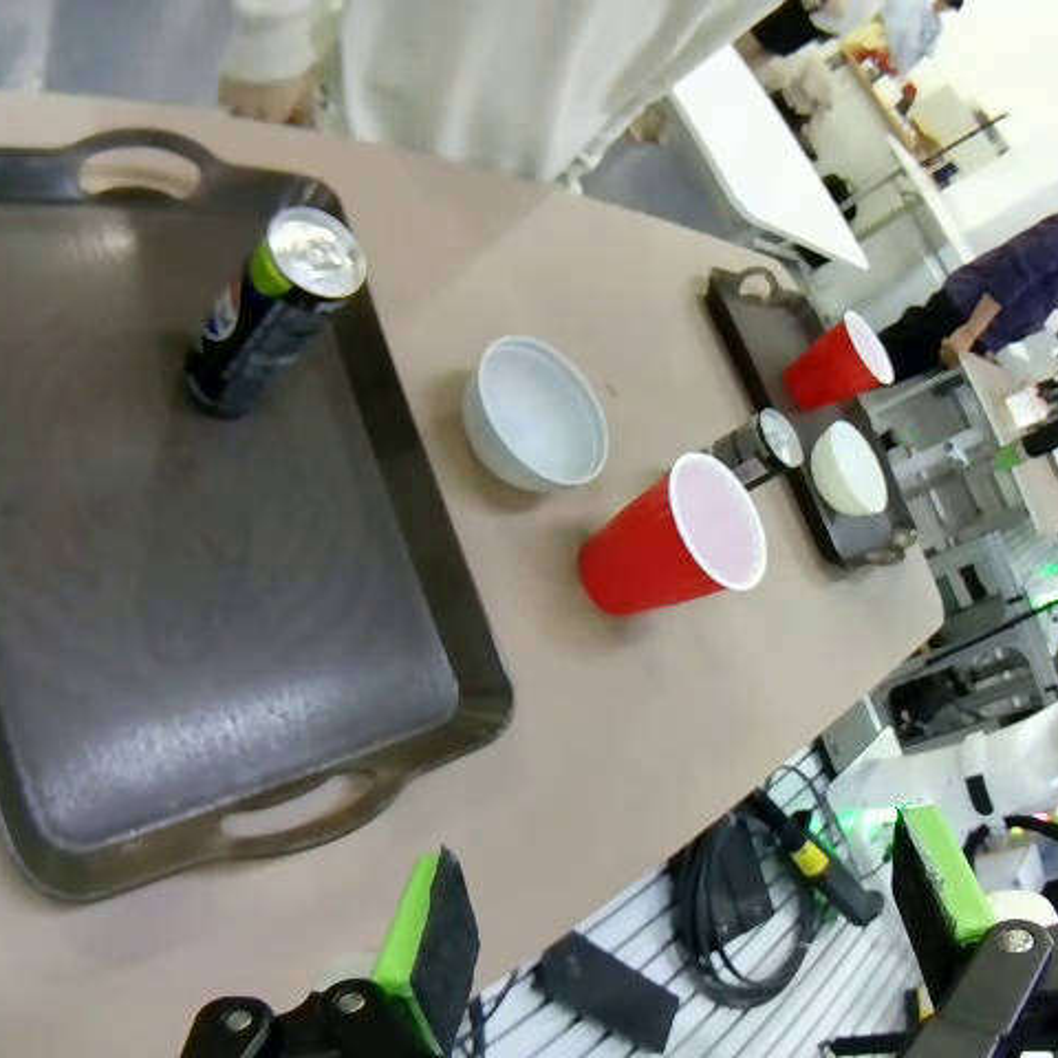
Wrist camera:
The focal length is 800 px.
### Tell me the width of the red cup at (x=688, y=541) in the real world.
Around 3.2 inches across.

### What size is the red cup at (x=688, y=541) along its longest edge?
around 5.0 inches

### i need the depth for the tray at (x=208, y=616)
It's about 13.6 inches away.

